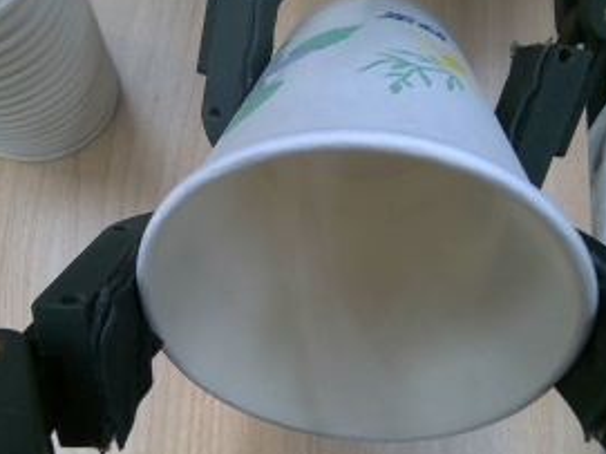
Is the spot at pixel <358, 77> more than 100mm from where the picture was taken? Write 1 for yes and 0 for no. 0
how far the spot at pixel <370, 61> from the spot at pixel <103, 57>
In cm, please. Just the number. 16.1
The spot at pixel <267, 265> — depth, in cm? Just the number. 10.3
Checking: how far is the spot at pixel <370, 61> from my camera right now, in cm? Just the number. 7.4
